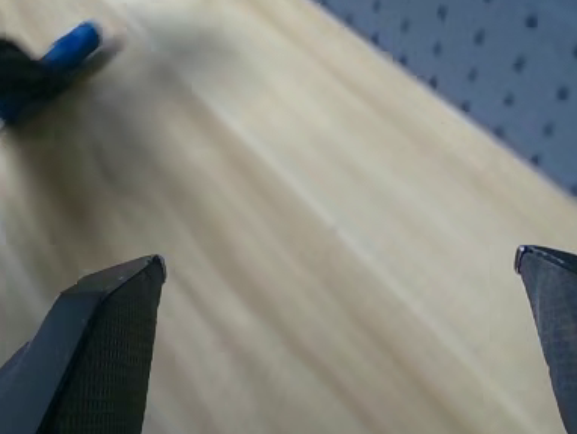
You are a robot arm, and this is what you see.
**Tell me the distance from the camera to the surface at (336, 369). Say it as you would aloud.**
twenty-seven centimetres

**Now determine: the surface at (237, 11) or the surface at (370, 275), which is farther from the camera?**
the surface at (237, 11)

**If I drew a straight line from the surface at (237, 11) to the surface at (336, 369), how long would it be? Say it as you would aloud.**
twenty-five centimetres

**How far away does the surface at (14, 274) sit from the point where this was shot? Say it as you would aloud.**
thirty-one centimetres

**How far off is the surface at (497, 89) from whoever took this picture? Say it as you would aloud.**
twenty-nine centimetres

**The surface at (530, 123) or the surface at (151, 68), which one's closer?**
the surface at (530, 123)

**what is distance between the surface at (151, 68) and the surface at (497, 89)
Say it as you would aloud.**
twenty-one centimetres

